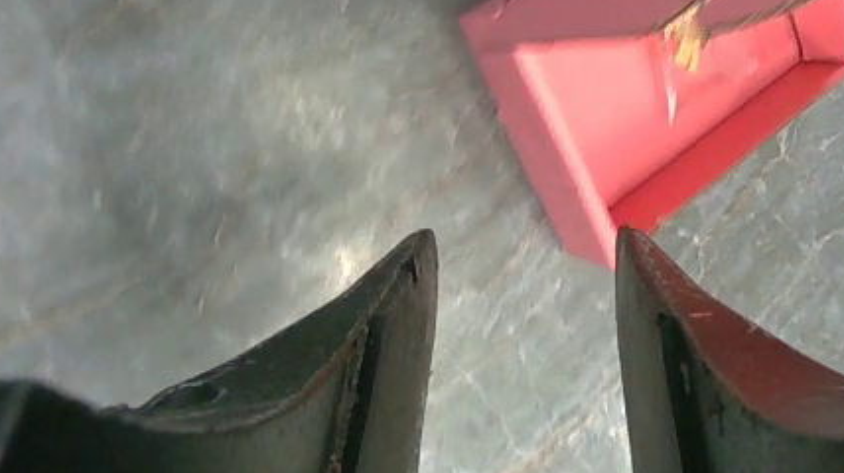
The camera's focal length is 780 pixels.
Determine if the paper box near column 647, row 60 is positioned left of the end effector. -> No
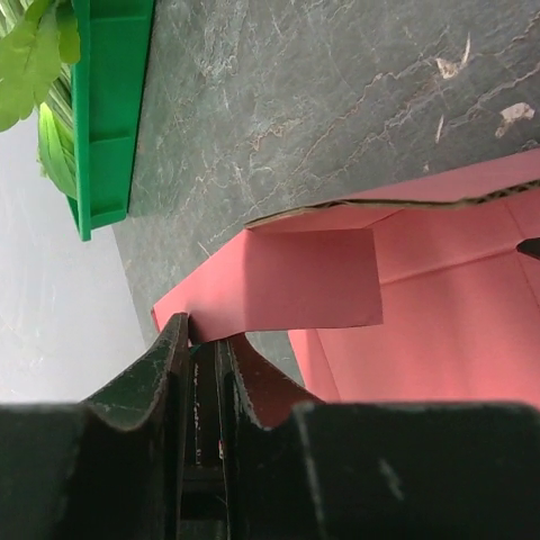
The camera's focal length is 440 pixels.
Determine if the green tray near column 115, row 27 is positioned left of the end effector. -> Yes
